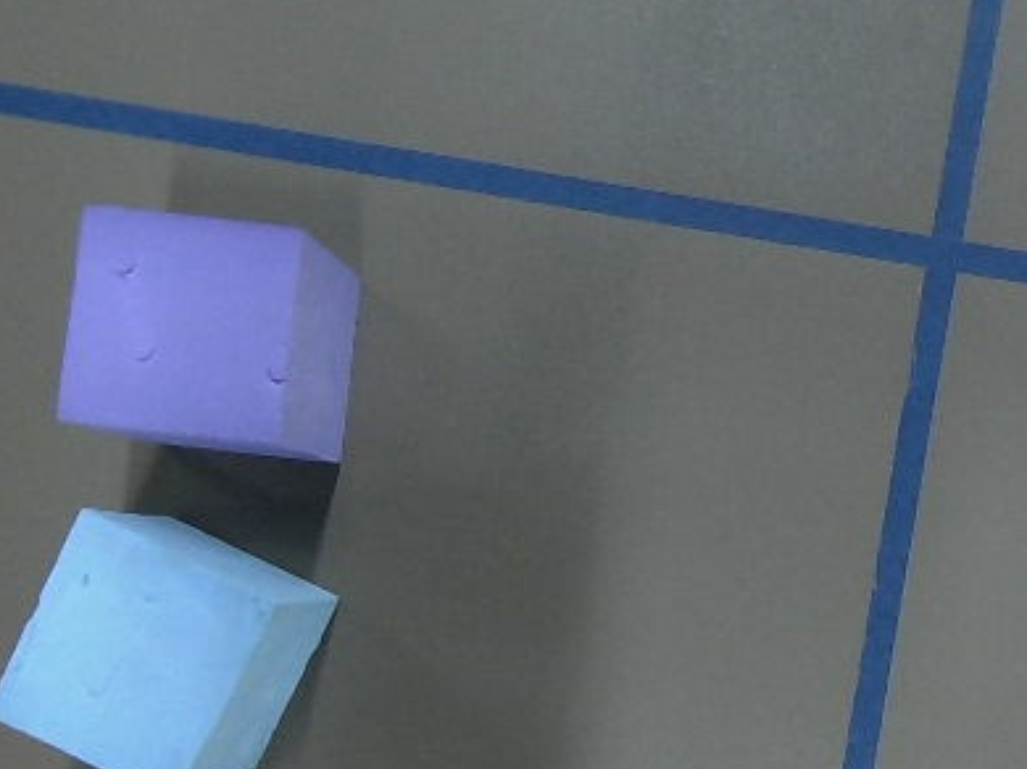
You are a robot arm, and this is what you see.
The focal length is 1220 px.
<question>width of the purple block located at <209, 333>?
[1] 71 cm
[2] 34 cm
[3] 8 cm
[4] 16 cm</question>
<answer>[3] 8 cm</answer>
